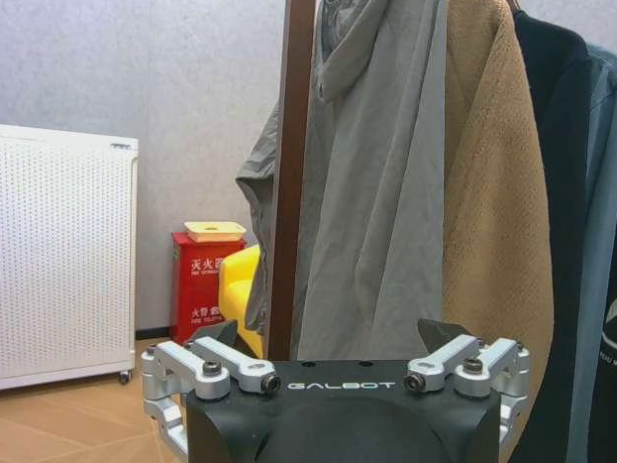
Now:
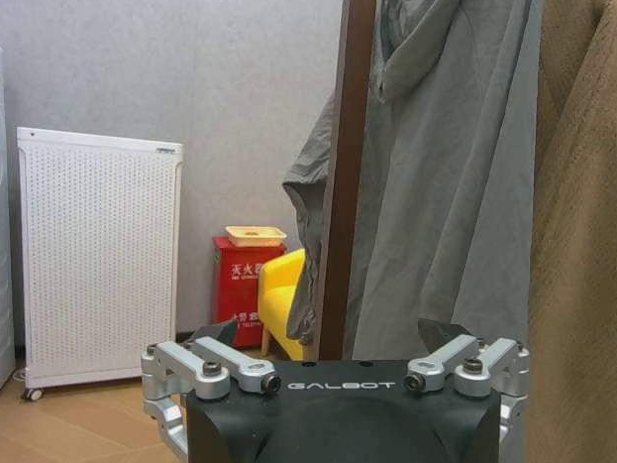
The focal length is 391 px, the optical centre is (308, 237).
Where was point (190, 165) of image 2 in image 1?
[146, 160]
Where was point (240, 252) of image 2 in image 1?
[199, 247]
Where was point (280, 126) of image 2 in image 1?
[238, 122]
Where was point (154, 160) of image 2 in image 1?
[108, 155]
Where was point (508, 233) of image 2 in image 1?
[422, 214]
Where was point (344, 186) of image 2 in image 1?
[290, 178]
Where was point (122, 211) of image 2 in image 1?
[75, 208]
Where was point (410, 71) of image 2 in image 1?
[345, 72]
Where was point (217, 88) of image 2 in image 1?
[173, 83]
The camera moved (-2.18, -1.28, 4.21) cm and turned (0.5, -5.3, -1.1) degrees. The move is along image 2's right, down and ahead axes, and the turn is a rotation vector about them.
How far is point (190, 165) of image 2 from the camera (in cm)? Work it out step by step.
Same point in image 1: (146, 160)
Lens distortion: small
With the camera's turn undone = (146, 160) rotated by (-0.5, 5.3, 1.1) degrees = (189, 163)
Shift in y = 163 - 165 = -2 px, too small to triangulate
Depth by eye: about 187.0 cm
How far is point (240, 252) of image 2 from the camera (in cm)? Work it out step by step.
Same point in image 1: (199, 247)
Lens distortion: small
With the camera's turn undone = (199, 247) rotated by (-0.5, 5.3, 1.1) degrees = (237, 248)
Shift in y = 248 - 252 = -4 px, too small to triangulate
Depth by eye: about 180.2 cm
